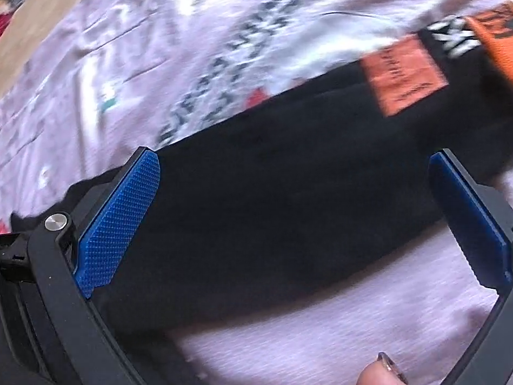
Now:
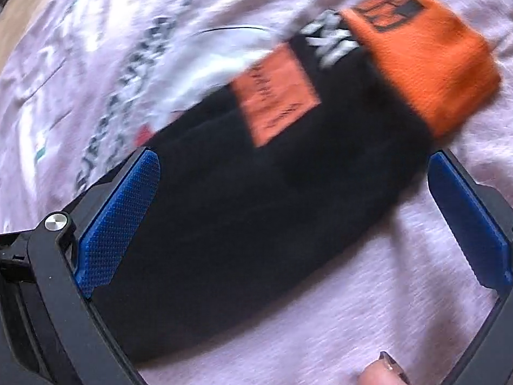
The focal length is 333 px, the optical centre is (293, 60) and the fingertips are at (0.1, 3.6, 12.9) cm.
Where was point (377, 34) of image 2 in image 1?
[493, 38]
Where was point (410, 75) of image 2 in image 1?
out of view
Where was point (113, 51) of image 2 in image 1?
[216, 17]
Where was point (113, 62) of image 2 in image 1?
[218, 27]
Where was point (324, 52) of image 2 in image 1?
[452, 46]
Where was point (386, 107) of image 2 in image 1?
[499, 94]
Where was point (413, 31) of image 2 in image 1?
out of view
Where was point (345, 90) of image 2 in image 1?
[468, 77]
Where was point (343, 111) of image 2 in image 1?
[465, 94]
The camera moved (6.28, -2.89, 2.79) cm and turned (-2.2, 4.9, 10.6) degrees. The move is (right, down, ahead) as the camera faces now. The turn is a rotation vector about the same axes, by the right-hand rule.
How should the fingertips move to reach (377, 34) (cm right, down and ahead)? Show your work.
Match in image 1: (493, 38)
Lens distortion: too large to triangulate
Depth by eye ≈ 16.2 cm
Right of the camera = (x − centre x) × depth / focal length = (377 − 293) × 16.2 / 333 = 4.1 cm
Down from the camera = (y − centre y) × depth / focal length = (34 − 60) × 16.2 / 333 = -1.3 cm
Offset = (right, down, depth) − fingertips = (4.1, -1.3, 16.2) − (0.1, 3.6, 12.9) = (4.0, -4.9, 3.3) cm
If I closed now, would that point be between the fingertips? no
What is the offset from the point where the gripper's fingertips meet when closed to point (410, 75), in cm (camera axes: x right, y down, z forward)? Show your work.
Match in image 1: out of view, so can't triangulate
Depth by eye ≈ 14.1 cm
Right of the camera ≈ 5.2 cm
Down from the camera ≈ 0.7 cm
Offset = (right, down, depth) − fingertips = (5.2, 0.7, 14.1) − (0.1, 3.6, 12.9) = (5.1, -2.9, 1.2) cm
If I closed now, would that point be between the fingertips? no
